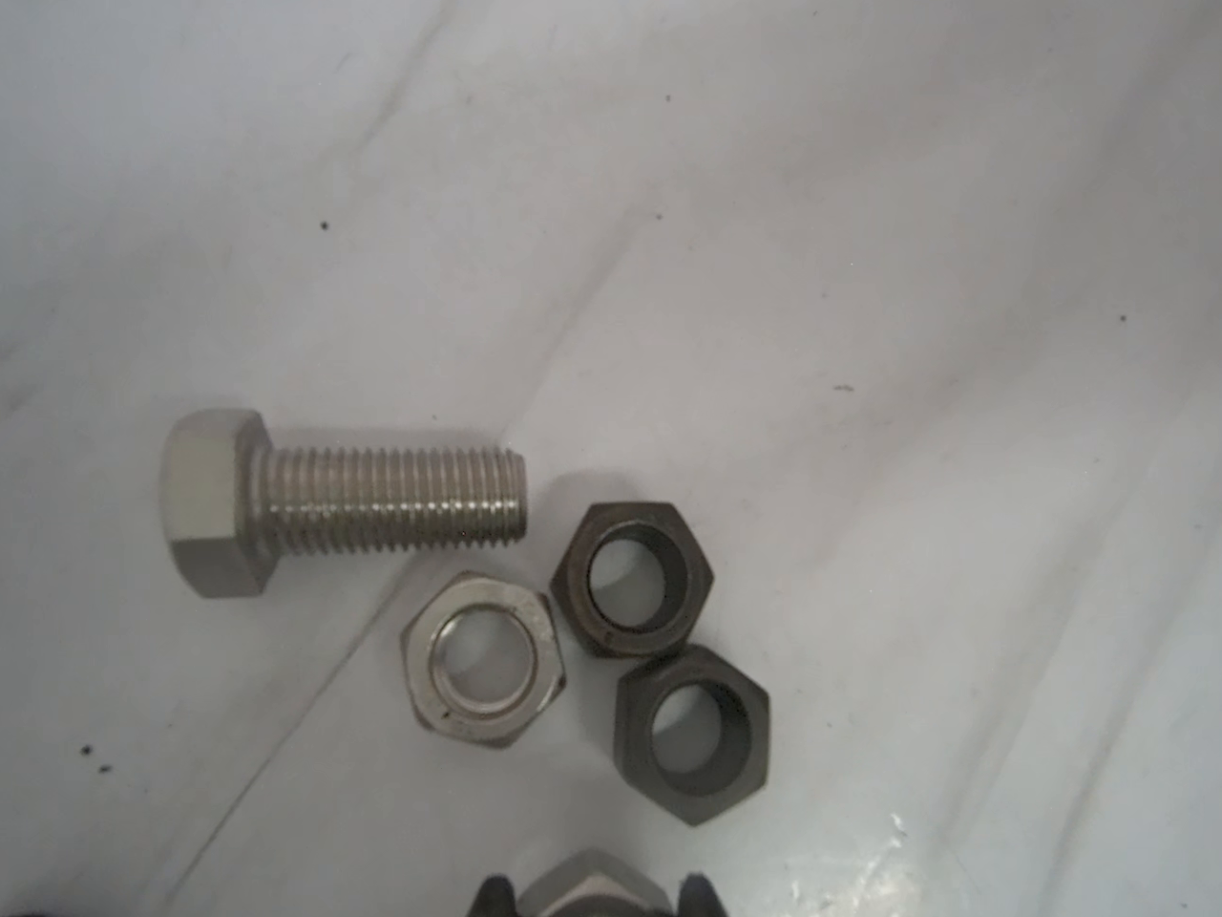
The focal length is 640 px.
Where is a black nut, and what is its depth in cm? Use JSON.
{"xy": [649, 524], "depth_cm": 10.3}
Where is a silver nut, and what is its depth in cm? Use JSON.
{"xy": [490, 723], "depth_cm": 9.8}
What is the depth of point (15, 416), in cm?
10.6
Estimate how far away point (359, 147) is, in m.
0.118
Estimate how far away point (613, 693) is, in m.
0.113
